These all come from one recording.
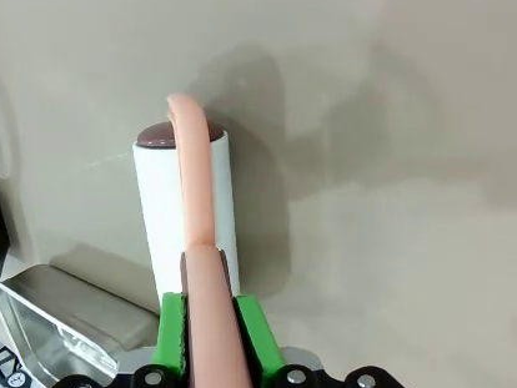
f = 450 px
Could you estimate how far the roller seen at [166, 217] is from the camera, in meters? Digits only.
0.189

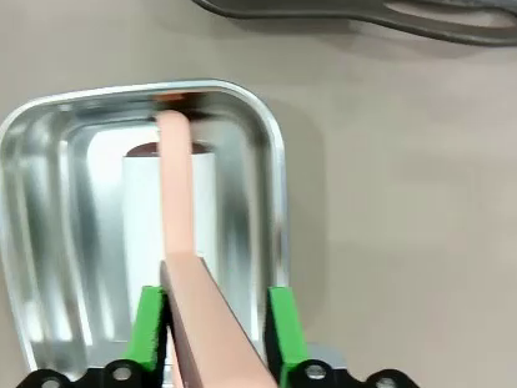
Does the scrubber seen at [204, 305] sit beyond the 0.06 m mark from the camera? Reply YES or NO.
YES.

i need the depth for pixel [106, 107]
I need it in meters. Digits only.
0.199

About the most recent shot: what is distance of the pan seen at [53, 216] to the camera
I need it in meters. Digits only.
0.226

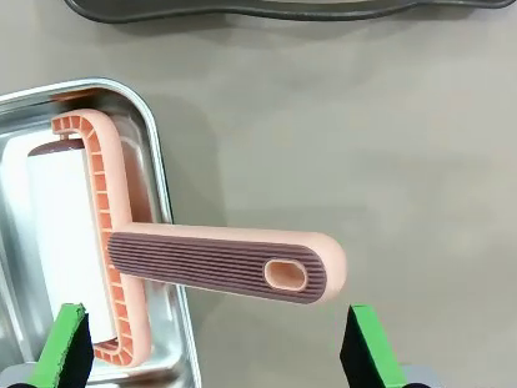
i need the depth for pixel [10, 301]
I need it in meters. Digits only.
0.245

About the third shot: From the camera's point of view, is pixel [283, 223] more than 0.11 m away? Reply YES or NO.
YES.

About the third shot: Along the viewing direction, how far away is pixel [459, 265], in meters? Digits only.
0.286

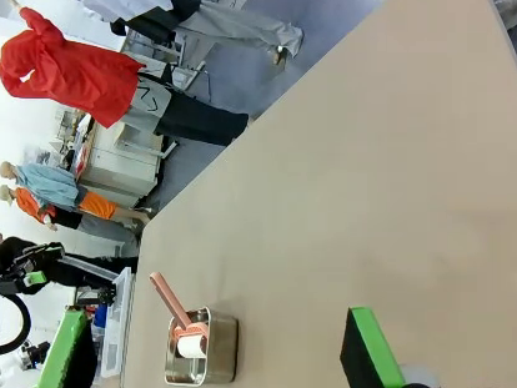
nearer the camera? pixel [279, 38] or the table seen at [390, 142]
table seen at [390, 142]

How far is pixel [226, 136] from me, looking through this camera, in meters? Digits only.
2.706

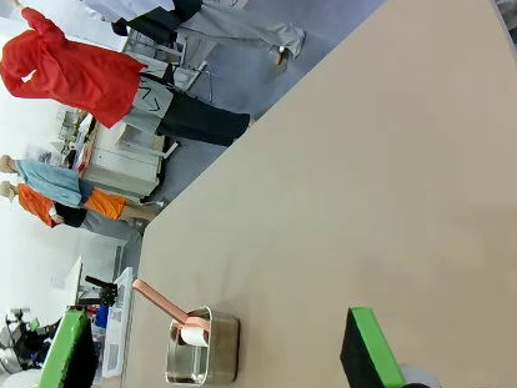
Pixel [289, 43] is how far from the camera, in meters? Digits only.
2.607

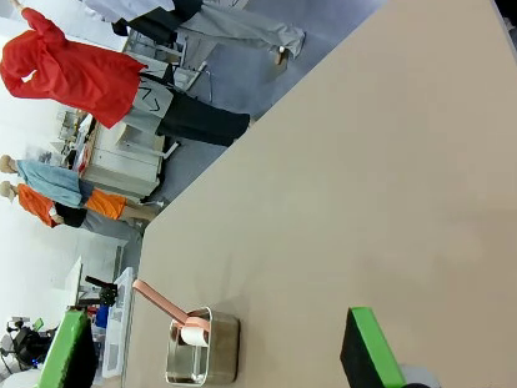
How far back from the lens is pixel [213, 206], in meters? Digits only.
0.934

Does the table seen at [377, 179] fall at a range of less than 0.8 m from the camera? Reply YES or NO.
YES.

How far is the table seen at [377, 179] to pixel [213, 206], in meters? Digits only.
0.486

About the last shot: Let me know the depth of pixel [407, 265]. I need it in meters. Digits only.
0.435

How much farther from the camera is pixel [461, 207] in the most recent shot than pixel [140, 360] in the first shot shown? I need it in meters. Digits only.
0.281

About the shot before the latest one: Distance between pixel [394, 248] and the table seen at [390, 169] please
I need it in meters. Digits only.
0.094

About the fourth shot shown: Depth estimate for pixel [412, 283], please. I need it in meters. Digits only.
0.420

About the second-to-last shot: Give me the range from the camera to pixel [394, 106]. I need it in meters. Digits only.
0.513

